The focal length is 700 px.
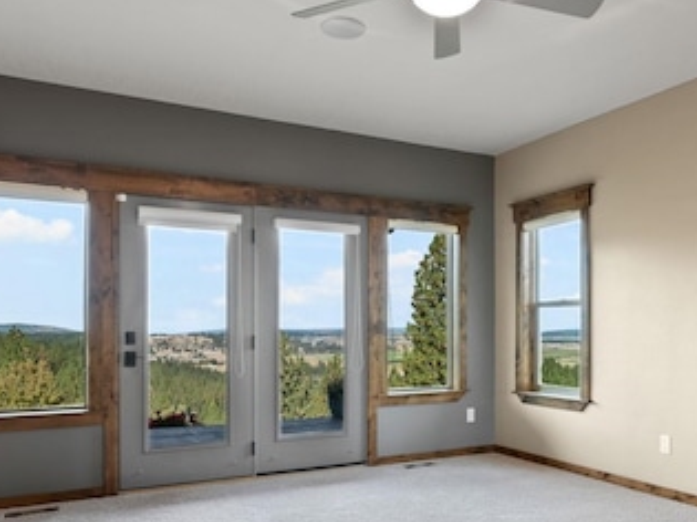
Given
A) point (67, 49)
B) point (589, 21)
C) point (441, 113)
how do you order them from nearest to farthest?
1. point (589, 21)
2. point (67, 49)
3. point (441, 113)

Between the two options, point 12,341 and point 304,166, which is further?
point 304,166

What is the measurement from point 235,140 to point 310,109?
615 millimetres

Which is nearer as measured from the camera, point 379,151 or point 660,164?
point 660,164

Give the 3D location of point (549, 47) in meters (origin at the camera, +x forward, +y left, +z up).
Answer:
(4.04, -1.16, 1.21)

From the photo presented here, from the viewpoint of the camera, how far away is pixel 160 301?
5052mm

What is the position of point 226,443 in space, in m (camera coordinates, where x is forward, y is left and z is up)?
(5.12, 0.87, -1.34)

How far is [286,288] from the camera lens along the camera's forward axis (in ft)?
17.9

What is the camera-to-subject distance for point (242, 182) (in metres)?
5.39

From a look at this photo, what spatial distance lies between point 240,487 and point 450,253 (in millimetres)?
2671

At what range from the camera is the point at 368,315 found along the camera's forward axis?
18.6 ft

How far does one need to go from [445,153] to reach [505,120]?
2.91 ft

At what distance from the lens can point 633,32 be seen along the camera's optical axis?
12.4 feet

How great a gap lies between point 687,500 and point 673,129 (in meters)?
2.43

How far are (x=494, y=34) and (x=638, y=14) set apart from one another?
0.76 m

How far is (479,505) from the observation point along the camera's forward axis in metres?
4.20

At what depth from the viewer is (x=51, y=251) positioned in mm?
4848

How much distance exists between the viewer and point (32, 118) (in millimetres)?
4879

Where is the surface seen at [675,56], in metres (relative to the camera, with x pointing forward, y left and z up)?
(4.05, -1.93, 1.19)

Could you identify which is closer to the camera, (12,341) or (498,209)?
(12,341)

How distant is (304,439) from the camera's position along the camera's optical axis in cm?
537

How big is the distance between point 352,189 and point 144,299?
1.84m

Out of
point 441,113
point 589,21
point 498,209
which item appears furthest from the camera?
point 498,209
